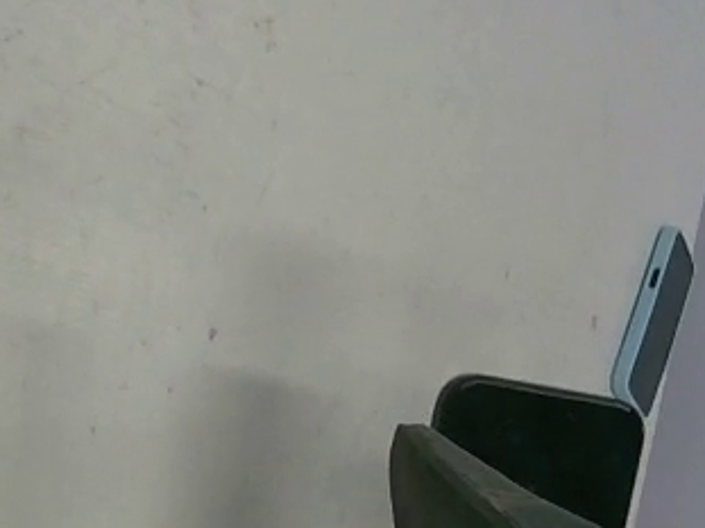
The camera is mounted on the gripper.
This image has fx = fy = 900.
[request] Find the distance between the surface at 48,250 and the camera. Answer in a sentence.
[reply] The distance from the camera to the surface at 48,250 is 11.7 in.
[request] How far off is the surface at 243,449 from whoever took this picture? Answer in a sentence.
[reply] The photo places the surface at 243,449 at a depth of 15.2 in.
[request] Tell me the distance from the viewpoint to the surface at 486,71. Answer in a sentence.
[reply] From where the picture was taken, the surface at 486,71 is about 20.7 in away.
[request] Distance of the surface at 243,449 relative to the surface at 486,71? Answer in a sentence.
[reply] The direct distance between the surface at 486,71 and the surface at 243,449 works out to 10.4 in.
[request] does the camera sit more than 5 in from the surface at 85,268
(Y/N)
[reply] Y
